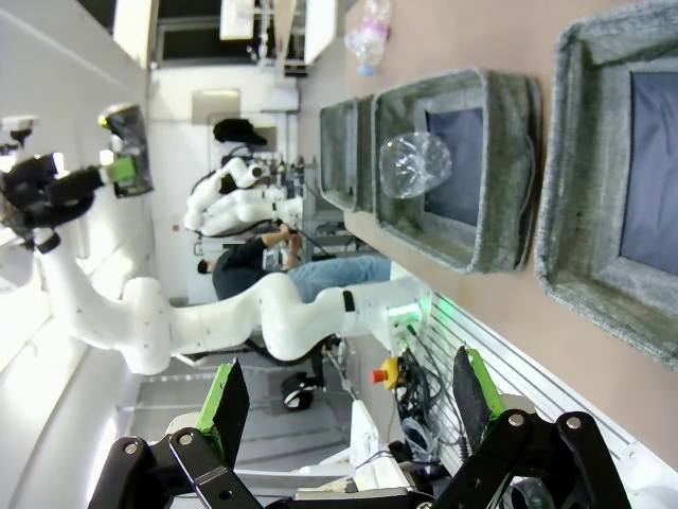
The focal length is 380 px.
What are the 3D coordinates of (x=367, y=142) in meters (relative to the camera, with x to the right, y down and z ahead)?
(0.057, -0.218, 0.677)

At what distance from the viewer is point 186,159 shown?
5.411 metres

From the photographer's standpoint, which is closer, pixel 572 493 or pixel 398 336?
pixel 572 493

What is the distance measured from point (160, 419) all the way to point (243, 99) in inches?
179.34

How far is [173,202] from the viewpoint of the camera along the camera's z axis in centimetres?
548.1

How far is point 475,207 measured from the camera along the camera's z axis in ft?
1.585

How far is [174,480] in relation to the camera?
8.8 cm

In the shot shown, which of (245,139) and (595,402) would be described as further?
(245,139)

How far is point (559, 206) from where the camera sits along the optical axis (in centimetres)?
27.3

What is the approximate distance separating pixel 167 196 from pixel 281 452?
4007 millimetres

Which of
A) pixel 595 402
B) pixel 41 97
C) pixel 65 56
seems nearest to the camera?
pixel 595 402

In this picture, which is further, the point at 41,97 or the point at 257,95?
the point at 257,95

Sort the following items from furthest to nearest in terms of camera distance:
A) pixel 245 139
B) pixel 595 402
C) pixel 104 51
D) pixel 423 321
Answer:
pixel 245 139, pixel 104 51, pixel 423 321, pixel 595 402

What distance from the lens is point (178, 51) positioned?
199.72 inches

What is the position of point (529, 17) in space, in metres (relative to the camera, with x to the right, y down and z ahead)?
(0.217, -0.275, 0.331)

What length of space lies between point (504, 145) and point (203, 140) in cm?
576.9

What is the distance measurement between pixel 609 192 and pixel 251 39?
20.195 feet

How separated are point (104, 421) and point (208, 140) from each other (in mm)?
4176

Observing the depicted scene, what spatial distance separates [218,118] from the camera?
212.50 inches

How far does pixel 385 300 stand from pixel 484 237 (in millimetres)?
589

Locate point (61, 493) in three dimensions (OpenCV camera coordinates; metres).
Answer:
(-1.865, 1.568, 1.795)

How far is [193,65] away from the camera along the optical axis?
5.160m

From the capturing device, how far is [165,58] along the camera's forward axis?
505.4 cm
